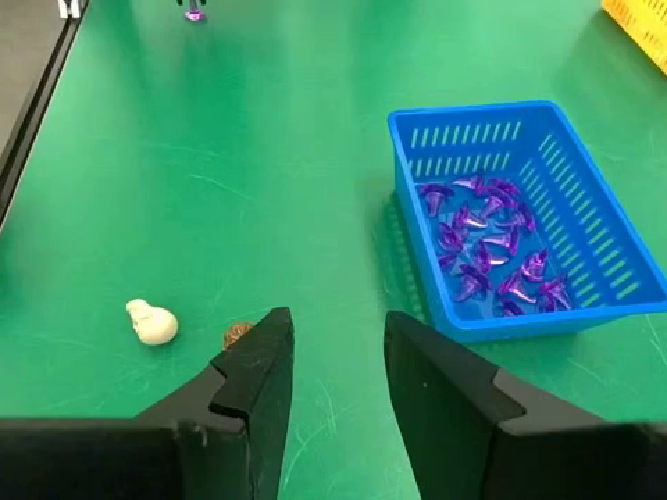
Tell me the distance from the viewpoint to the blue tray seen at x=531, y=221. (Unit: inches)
12.5
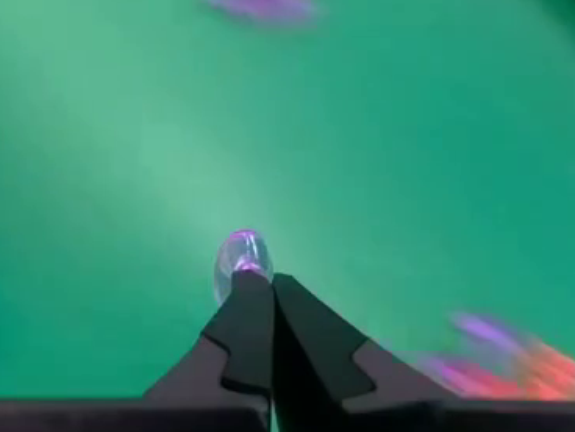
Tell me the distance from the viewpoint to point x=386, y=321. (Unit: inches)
8.0
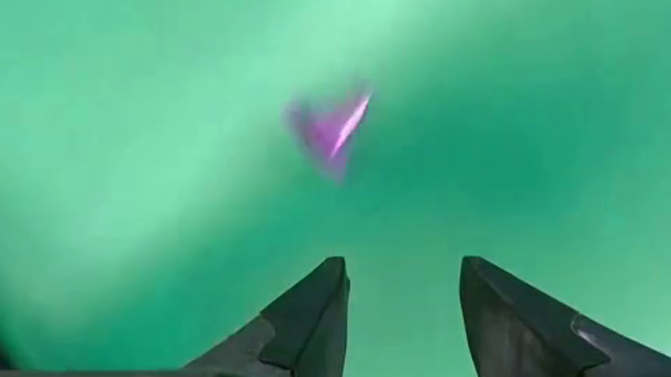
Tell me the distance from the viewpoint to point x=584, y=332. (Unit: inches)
2.6
